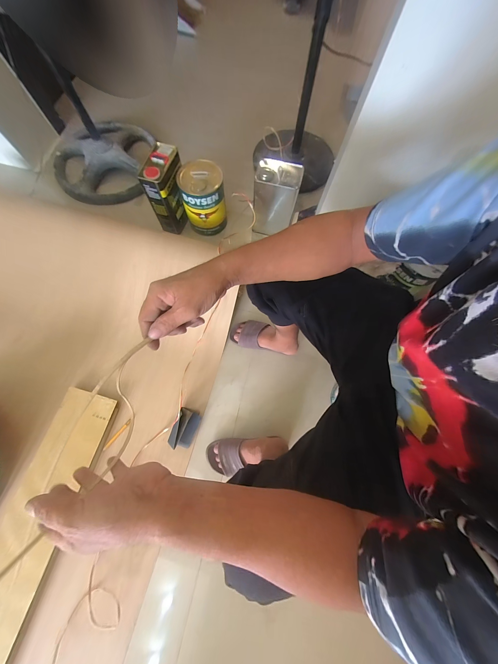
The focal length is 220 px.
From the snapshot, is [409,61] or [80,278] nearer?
[409,61]

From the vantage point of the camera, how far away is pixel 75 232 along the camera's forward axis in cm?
82.2

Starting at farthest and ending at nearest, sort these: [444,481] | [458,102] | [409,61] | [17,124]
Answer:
1. [17,124]
2. [458,102]
3. [409,61]
4. [444,481]

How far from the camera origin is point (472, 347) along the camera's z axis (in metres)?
0.194

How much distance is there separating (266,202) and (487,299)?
818 mm

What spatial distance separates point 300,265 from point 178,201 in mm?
823

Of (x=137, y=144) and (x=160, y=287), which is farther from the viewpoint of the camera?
(x=137, y=144)

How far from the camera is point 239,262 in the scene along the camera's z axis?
0.288 m

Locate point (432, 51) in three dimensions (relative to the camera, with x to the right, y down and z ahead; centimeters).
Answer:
(32.1, -49.2, 39.1)

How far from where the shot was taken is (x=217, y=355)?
0.802 metres

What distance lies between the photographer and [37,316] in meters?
0.875

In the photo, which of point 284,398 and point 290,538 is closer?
point 290,538

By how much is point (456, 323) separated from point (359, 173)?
0.620 meters

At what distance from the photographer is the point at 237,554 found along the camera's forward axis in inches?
8.12

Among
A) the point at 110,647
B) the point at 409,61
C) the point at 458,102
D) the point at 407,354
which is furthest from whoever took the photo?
the point at 110,647

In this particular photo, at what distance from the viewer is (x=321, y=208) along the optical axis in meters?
0.768

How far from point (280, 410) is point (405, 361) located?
537mm

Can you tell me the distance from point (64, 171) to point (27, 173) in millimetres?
183

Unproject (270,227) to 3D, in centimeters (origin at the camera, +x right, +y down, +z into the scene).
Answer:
(9.3, -44.8, 95.6)

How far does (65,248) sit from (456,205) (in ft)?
3.619

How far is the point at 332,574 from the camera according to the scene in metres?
0.210

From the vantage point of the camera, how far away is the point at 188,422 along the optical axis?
724 millimetres

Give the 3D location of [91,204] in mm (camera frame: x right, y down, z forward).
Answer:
(-735, -595, 1041)
